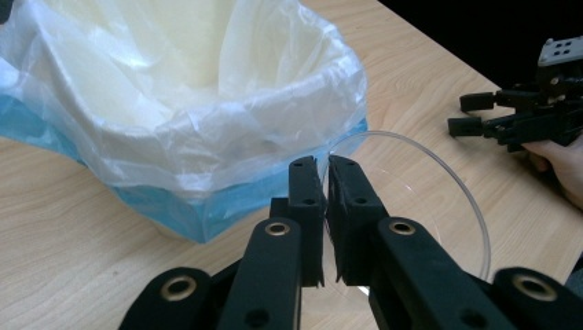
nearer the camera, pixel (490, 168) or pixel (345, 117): Pixel (345, 117)
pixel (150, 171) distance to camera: 5.4 inches
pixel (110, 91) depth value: 7.0 inches
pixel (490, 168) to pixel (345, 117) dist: 10.9 inches
